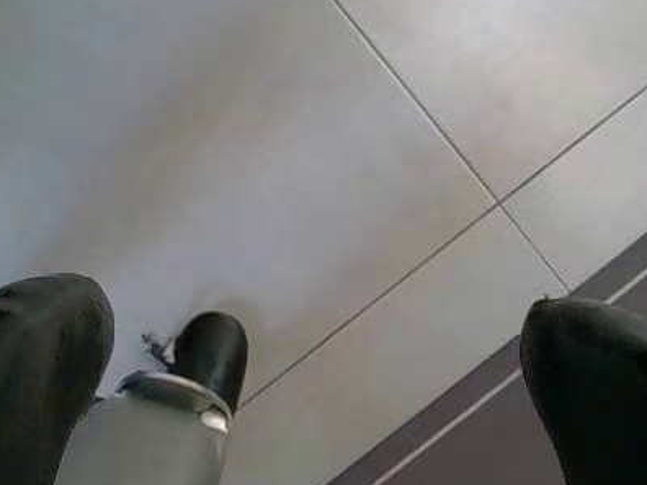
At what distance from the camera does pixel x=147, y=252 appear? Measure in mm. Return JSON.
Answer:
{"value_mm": 614}
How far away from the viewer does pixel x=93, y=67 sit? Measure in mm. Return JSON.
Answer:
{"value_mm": 602}
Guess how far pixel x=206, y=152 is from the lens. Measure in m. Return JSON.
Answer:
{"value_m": 0.614}
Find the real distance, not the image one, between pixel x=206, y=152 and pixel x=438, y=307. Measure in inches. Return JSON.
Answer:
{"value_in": 10.4}
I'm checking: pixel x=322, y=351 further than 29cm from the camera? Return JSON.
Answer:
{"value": true}
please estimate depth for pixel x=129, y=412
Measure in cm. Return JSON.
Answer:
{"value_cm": 27.8}
